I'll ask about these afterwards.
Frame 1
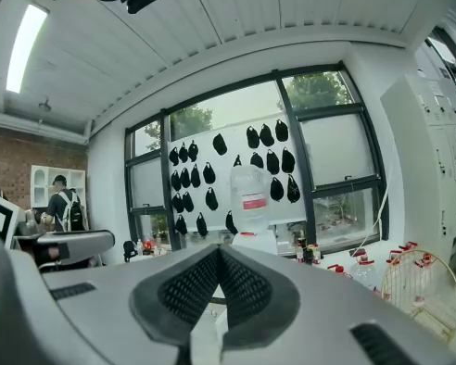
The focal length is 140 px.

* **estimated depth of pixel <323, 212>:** 1.3 meters.
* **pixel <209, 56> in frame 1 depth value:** 1.3 meters.
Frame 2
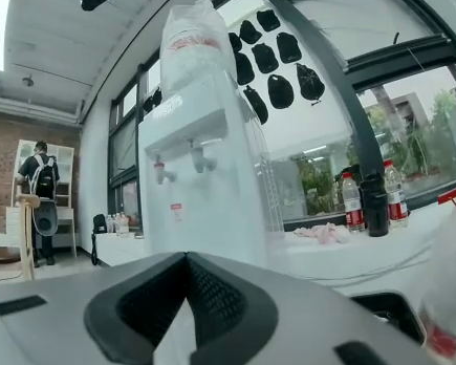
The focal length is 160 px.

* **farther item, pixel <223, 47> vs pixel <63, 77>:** Pixel <63, 77>.
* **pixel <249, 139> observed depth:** 0.3 meters.
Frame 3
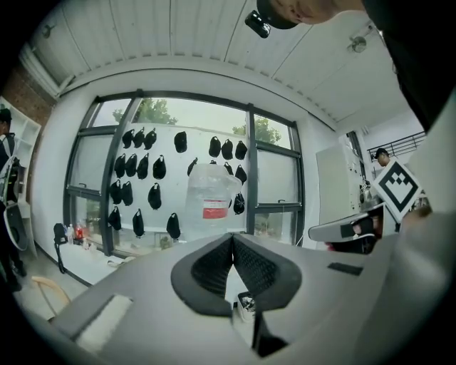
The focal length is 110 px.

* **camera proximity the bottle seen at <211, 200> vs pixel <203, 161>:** The bottle seen at <211, 200>.
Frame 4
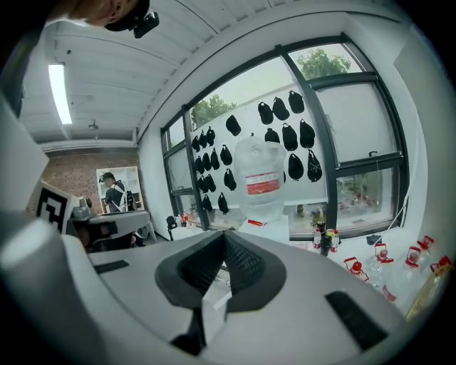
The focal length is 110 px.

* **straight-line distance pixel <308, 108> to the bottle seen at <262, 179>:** 0.9 meters.
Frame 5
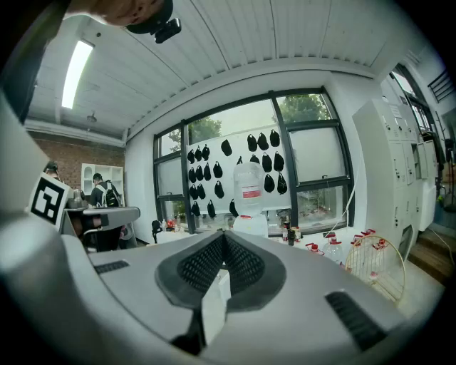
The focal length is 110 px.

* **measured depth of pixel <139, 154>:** 2.0 meters.
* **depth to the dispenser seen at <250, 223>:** 0.9 meters.
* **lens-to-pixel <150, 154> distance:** 2.1 meters.
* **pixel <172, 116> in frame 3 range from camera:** 1.2 meters.
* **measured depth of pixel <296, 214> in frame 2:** 0.9 meters.
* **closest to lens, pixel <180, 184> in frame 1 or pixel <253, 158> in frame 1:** Pixel <253, 158> in frame 1.
